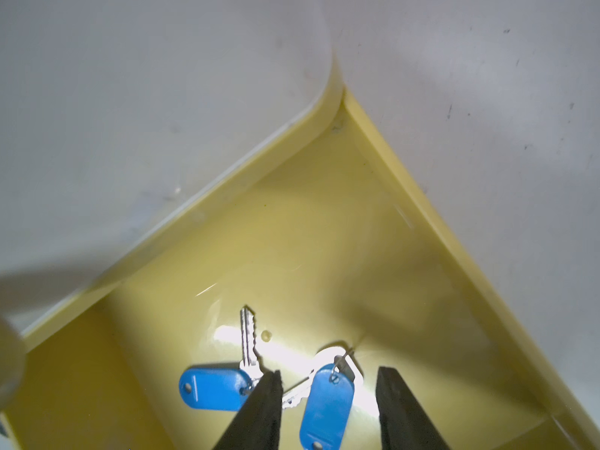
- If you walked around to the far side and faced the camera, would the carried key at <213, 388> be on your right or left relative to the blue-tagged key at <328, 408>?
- Right
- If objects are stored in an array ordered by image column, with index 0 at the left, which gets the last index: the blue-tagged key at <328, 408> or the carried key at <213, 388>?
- The blue-tagged key
